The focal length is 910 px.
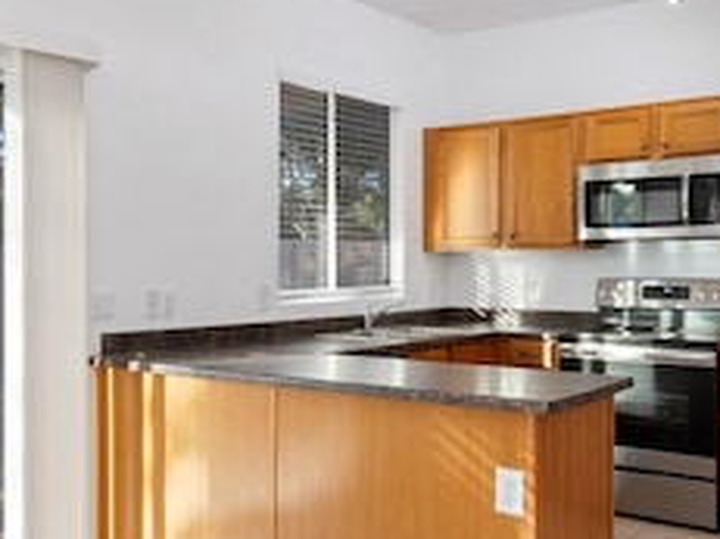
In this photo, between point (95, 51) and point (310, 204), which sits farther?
point (310, 204)

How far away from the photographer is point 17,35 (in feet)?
10.9

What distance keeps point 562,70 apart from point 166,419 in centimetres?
358

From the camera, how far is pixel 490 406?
2.68m

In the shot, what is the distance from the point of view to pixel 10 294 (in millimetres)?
3403

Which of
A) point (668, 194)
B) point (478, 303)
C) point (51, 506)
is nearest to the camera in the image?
point (51, 506)

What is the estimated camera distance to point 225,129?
4.42 m

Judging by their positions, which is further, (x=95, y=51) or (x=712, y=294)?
(x=712, y=294)

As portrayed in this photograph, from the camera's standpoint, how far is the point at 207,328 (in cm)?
426

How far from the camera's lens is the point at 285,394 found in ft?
10.5

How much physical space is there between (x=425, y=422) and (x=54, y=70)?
2.00 metres

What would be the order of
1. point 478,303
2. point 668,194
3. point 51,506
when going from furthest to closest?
point 478,303, point 668,194, point 51,506

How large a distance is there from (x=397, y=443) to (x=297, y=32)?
109 inches

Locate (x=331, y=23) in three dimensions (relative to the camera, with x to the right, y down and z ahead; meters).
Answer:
(-0.18, -1.38, 5.24)

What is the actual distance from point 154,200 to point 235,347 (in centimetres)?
84

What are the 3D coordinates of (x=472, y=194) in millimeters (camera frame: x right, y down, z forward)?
(673, -458, 5872)

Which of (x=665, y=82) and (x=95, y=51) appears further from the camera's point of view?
(x=665, y=82)

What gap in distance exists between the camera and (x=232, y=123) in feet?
14.6

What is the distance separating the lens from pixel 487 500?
8.97 feet

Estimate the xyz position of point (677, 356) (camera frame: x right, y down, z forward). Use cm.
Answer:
(158, 45, 481)

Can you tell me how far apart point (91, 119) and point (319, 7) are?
1840 mm

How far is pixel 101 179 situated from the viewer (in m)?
3.77

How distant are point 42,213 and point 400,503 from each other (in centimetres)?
176
